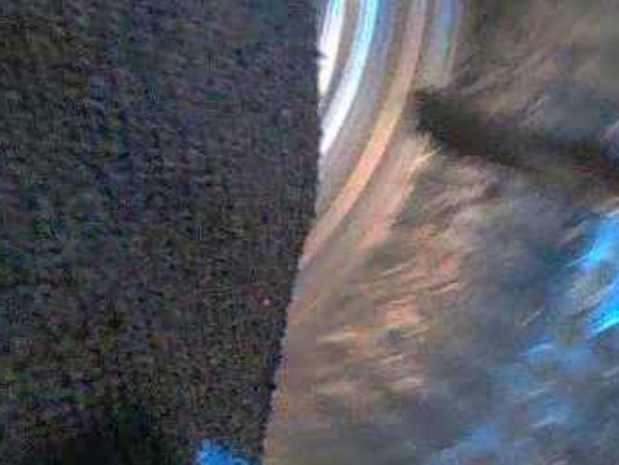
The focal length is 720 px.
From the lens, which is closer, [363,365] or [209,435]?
[209,435]

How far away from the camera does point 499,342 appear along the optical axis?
1.341 feet

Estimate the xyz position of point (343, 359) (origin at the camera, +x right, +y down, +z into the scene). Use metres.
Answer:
(0.022, 0.075, 0.433)

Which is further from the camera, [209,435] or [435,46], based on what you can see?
[435,46]

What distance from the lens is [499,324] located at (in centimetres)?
41.2

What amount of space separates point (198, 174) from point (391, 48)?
0.416 meters

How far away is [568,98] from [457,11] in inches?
3.98

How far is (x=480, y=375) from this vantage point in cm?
40.8

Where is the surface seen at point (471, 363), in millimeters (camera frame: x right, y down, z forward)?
(95, 76, 412)

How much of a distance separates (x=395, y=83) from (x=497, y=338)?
18.1 centimetres

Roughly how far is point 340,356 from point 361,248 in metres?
0.070

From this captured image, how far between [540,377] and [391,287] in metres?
0.105

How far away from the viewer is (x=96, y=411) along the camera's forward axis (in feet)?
0.229

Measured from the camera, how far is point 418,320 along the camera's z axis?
43.3 centimetres

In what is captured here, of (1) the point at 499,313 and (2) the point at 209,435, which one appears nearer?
(2) the point at 209,435

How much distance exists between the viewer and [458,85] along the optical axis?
0.472 meters

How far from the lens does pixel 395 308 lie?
1.440 feet

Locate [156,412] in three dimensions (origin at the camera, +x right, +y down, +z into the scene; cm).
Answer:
(-1.5, 1.8, 7.4)

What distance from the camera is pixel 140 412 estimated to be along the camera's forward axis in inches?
2.85

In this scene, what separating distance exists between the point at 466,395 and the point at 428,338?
0.040 metres

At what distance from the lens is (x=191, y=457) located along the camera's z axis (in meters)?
0.076
